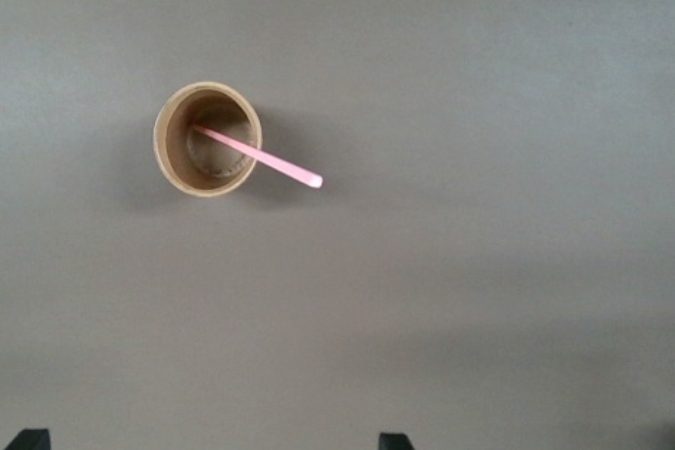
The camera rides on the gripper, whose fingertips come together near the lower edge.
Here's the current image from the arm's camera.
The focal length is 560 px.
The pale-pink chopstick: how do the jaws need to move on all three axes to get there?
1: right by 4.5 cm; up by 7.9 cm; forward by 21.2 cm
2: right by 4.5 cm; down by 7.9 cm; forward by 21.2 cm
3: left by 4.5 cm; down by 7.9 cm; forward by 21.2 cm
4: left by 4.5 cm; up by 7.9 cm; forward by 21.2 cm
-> 1
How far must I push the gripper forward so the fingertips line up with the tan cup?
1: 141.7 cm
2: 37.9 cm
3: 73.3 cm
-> 2
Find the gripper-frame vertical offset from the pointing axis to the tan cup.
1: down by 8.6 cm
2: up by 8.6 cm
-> 2
